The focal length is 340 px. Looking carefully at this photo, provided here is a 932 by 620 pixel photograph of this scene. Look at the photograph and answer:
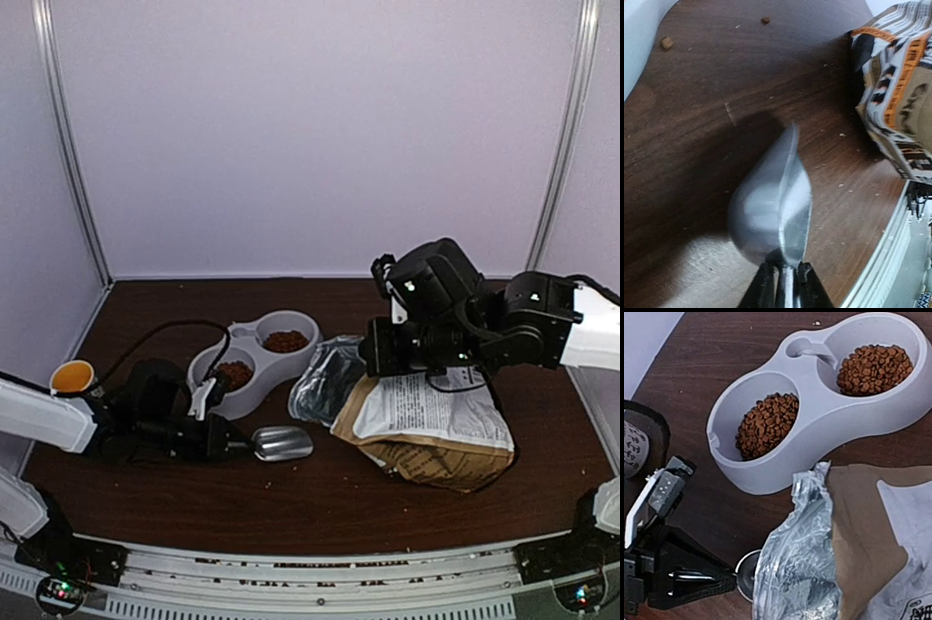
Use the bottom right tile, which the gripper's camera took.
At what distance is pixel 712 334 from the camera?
0.595m

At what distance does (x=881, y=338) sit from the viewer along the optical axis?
1.284 ft

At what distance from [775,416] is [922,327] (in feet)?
0.759

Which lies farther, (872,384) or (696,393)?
(696,393)

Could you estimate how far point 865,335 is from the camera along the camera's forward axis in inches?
15.66

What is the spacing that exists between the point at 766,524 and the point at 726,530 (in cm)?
5.8

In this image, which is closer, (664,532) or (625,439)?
(664,532)

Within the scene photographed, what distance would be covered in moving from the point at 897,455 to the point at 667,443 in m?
0.360

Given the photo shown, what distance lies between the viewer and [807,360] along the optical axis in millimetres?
392

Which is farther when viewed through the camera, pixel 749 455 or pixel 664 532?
pixel 749 455

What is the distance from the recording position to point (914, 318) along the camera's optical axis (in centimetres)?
40.7

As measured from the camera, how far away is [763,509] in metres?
0.405

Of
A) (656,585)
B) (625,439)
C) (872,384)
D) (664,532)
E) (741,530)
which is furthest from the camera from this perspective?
(625,439)

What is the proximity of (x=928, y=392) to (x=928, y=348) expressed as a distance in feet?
0.167

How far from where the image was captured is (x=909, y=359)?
372 millimetres

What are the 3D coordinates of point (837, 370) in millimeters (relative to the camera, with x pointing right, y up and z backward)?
(73, 122, -413)

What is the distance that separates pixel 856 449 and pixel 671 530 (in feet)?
0.718

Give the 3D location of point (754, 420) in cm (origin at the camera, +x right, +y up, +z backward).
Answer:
(-3.0, 5.8, -42.5)

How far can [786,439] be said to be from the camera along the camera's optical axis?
36.1cm

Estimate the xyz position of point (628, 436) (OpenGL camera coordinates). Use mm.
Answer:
(-240, 46, -505)

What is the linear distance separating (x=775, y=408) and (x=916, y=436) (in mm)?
172

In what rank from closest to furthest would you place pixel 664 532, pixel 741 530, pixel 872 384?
pixel 664 532
pixel 872 384
pixel 741 530

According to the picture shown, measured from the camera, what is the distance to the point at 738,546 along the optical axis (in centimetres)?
40.2
